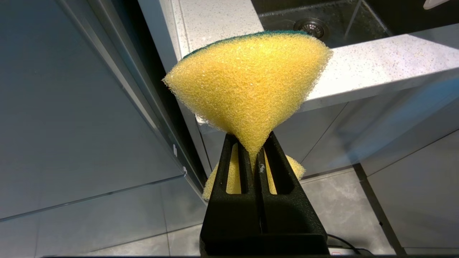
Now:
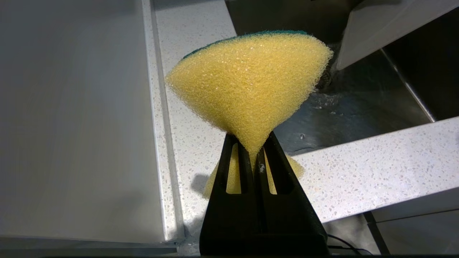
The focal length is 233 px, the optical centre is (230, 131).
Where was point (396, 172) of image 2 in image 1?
[369, 67]
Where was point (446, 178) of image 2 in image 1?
[407, 71]
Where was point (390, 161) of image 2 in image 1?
[364, 60]
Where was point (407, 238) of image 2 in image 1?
[393, 181]
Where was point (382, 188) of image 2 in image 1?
[357, 77]
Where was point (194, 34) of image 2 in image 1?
out of view
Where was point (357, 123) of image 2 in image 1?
hidden
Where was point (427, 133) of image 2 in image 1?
[395, 42]
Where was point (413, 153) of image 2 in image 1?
[383, 55]
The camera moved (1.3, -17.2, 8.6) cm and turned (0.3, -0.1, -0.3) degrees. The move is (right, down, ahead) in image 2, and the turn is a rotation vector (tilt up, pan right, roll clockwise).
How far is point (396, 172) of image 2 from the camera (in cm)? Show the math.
Same point in image 1: (369, 67)
Lens distortion: small
Corrected for the turn = (369, 67) rotated by (-0.3, 0.1, 0.3) degrees = (370, 69)
Parallax in y = 69 - 172 = -103 px
Pixels from centre = 69 - 131 = -62 px
Depth = (focal length * move down - pixels from centre * move ahead) / parallax = (233 * (-17.2) - (-62) * 8.6) / (-103) = (-4007.6 - (-533.2)) / (-103) = -3474.4 / (-103) = 33.7 cm
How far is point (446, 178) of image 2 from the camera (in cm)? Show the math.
Same point in image 1: (407, 71)
Lens distortion: small
Corrected for the turn = (407, 71) rotated by (-0.3, 0.1, 0.3) degrees = (408, 73)
Parallax in y = 73 - 178 = -105 px
Pixels from centre = 73 - 131 = -58 px
Depth = (focal length * move down - pixels from centre * move ahead) / parallax = (233 * (-17.2) - (-58) * 8.6) / (-105) = (-4007.6 - (-498.8)) / (-105) = -3508.8 / (-105) = 33.4 cm
